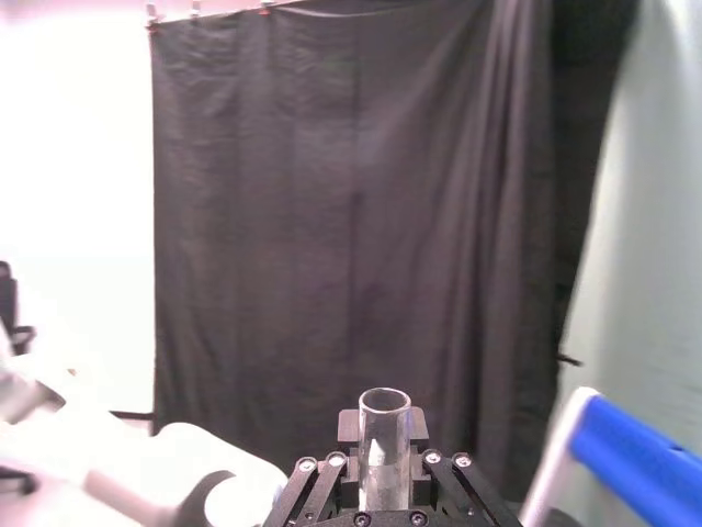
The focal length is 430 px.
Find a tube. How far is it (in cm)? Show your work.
Location: (393, 471)
Edge pixels: (359, 449), (409, 449)
Apparent size = 409 - 359 = 50 px
Real size ≈ 1.7 cm
Depth = focal length × real size / apparent size = 430 × 1.7 / 50 = 14.6 cm
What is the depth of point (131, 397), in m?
2.15
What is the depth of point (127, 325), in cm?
212.1
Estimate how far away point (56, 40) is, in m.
2.07
